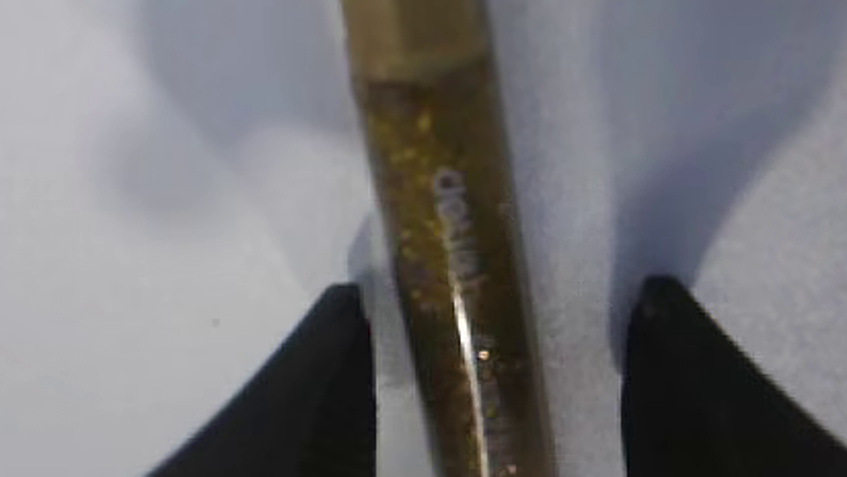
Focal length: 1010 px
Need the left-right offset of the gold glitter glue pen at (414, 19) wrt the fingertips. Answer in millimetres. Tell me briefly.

About 8 mm left, I think.

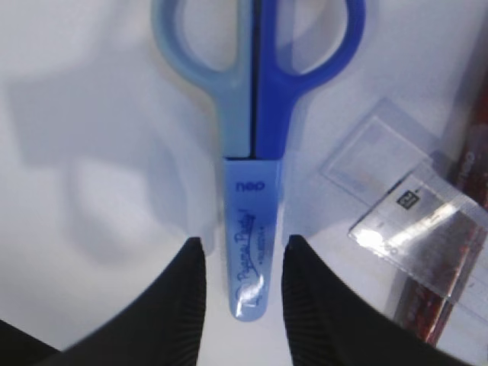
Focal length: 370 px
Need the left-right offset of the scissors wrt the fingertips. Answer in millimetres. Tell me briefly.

About 4 mm right, I think.

